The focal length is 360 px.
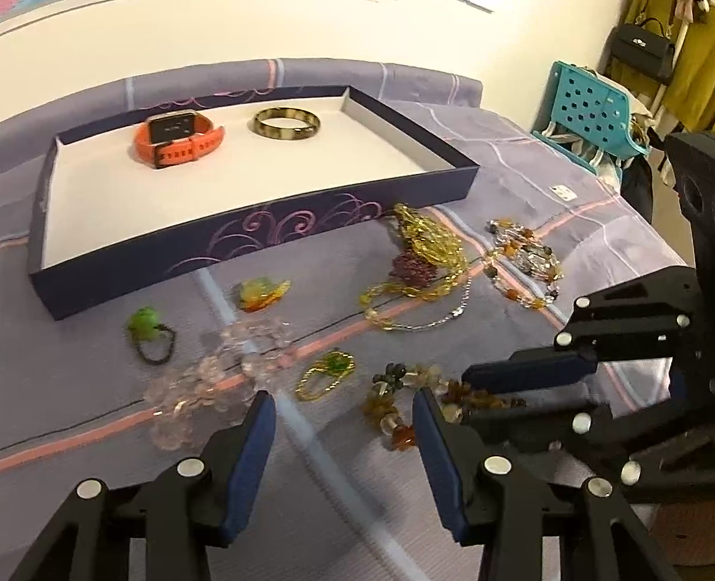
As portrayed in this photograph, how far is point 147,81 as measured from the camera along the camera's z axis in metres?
0.277

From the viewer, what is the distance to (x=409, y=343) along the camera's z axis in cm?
16.7

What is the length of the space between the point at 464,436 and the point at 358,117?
340 millimetres

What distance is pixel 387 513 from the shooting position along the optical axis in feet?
0.364

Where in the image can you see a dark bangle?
(285,122)

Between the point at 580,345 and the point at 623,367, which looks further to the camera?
the point at 623,367

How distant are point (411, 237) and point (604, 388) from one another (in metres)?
0.150

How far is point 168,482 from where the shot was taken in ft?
0.212

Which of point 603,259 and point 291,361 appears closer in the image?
point 291,361

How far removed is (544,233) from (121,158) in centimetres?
35.3

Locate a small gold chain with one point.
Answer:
(327,375)

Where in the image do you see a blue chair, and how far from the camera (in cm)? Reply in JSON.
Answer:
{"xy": [596, 112], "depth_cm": 66.2}

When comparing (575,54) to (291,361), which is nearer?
(291,361)

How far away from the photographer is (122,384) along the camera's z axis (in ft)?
0.395

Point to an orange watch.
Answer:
(175, 139)

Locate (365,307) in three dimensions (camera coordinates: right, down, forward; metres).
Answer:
(0.004, 0.008, 0.177)

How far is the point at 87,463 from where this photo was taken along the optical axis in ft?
0.307

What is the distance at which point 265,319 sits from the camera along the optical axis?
160mm

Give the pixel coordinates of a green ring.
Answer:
(149, 331)

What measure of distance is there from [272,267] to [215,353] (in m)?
0.059

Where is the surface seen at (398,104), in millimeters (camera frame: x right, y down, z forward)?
(53, -235, 408)

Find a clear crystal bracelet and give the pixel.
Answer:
(222,375)

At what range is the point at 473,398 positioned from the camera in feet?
0.482
